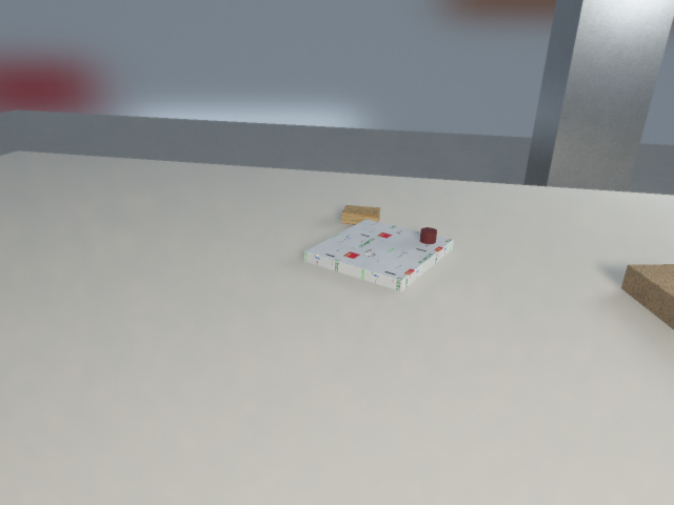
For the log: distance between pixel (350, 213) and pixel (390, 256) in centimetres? 15.0 cm
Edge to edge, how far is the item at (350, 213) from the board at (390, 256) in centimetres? 0.8 cm
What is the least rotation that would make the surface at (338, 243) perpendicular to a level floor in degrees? 90 deg
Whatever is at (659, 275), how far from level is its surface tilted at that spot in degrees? 0 deg
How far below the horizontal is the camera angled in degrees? 24 deg
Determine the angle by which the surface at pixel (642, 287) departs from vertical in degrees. 0 deg
